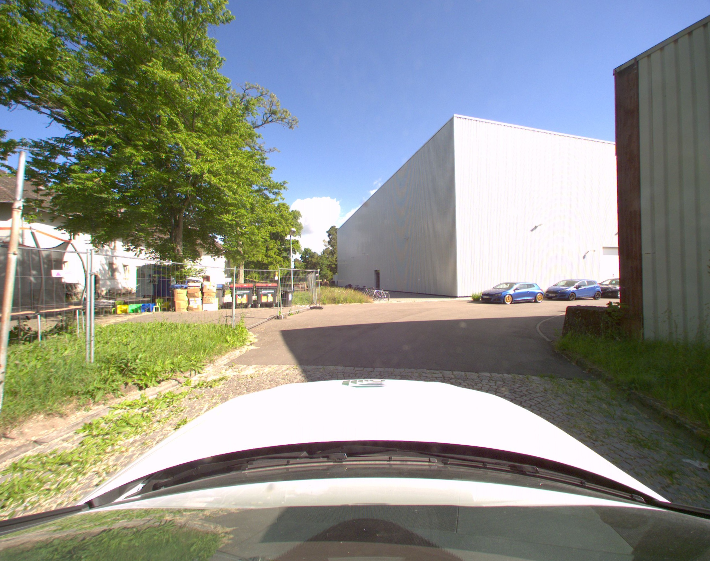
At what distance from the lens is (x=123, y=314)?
13.6 metres

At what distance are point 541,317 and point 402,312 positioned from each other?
5658 mm

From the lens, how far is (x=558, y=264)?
23810 mm

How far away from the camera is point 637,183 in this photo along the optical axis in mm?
5163

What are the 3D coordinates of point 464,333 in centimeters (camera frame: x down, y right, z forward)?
(151, 293, 744)

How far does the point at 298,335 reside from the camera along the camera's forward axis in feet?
24.2

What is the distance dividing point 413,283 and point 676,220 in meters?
23.7

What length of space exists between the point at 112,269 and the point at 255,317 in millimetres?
31797

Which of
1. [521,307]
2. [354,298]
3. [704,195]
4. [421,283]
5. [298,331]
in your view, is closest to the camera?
[704,195]

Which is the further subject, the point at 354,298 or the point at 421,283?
the point at 421,283

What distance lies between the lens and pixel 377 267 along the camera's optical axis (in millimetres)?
39078

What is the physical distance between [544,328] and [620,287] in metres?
3.25

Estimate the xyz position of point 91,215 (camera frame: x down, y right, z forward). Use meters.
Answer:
(-2.95, -12.59, 12.44)

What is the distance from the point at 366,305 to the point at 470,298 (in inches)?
364

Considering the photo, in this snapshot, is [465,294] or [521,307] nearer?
[521,307]

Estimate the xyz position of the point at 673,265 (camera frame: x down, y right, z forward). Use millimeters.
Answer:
(-232, 5552, 4710)

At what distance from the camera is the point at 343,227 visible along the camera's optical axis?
6097cm

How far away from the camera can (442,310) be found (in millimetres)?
12520

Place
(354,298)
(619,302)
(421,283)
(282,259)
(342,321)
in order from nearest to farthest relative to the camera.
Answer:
(619,302)
(342,321)
(354,298)
(421,283)
(282,259)

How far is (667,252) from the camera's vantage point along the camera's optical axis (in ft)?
15.7

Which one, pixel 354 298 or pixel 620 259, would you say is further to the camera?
pixel 354 298

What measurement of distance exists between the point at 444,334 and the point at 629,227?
4.46 meters

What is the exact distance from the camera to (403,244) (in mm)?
30469
